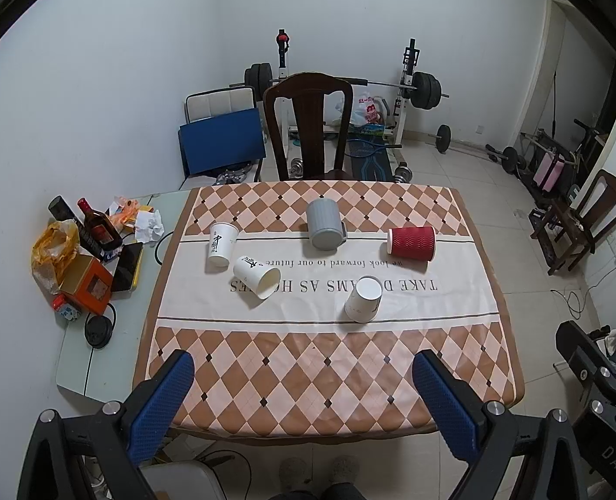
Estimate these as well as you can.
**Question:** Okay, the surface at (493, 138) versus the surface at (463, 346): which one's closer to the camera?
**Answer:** The surface at (463, 346) is nearer.

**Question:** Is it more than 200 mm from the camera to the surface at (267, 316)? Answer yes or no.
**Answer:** Yes

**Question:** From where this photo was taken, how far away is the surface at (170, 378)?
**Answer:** It's about 84 mm away.

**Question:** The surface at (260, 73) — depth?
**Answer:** Around 1585 mm.

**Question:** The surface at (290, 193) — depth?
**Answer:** It's 758 mm away.

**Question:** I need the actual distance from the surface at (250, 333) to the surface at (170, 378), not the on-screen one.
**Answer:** 440 mm

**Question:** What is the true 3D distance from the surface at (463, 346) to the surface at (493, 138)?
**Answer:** Just about 2888 mm.

